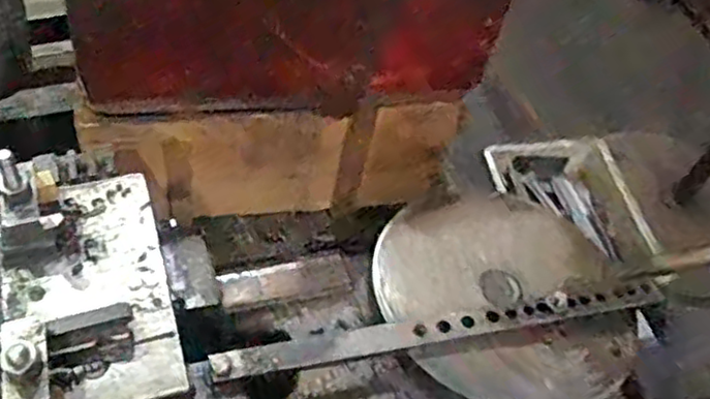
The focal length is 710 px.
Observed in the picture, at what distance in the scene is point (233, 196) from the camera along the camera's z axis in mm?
713

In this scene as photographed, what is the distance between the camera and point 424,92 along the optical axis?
2.076 feet

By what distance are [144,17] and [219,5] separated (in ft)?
0.20

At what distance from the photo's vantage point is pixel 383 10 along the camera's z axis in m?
0.57

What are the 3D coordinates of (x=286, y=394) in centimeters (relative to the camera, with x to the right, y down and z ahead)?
(-5.4, 14.5, 54.3)

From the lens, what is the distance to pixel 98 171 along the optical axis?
1.785ft

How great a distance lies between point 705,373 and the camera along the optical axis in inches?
28.37

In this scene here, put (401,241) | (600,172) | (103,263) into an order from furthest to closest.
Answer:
(600,172) → (401,241) → (103,263)

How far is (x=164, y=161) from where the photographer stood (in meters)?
0.66

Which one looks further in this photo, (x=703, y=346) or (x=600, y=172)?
(x=600, y=172)

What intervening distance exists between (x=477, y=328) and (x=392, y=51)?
22.8 centimetres

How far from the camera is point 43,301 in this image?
448mm

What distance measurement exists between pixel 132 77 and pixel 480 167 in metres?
0.40

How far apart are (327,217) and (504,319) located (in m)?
0.25

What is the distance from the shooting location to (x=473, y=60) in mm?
616

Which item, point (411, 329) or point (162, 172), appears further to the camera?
point (162, 172)

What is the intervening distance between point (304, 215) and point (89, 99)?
265 mm

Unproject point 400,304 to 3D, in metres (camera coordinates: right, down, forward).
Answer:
(0.029, 0.076, 0.550)

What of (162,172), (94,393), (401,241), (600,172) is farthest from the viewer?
(600,172)

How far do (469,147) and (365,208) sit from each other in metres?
0.15

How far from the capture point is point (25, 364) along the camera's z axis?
14.48 inches

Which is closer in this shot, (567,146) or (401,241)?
(401,241)

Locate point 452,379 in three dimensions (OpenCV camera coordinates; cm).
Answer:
(6.2, 12.4, 53.1)
